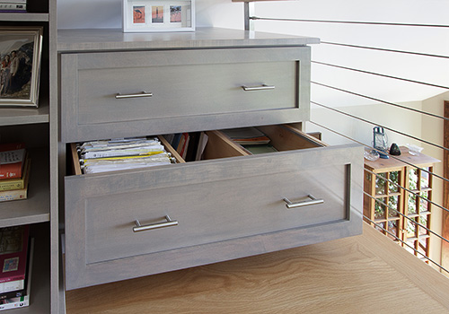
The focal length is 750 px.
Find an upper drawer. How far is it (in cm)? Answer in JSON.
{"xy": [181, 91], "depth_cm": 232.3}
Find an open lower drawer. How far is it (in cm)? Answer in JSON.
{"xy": [210, 206], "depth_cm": 215.5}
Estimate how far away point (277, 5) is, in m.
3.346
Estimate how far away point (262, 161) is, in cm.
216.6
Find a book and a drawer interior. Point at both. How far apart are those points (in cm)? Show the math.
Book: at (247, 135), depth ≈ 270.6 cm
Drawer interior: at (222, 144), depth ≈ 246.1 cm
Gap across the image ≈ 9.7 cm
Depth gap = 270.6 - 246.1 = 24.5 cm
Total distance = √(gap across the image² + depth gap²) = √(9.7² + 24.5²) = 26.4 cm
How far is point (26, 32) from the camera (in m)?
2.106
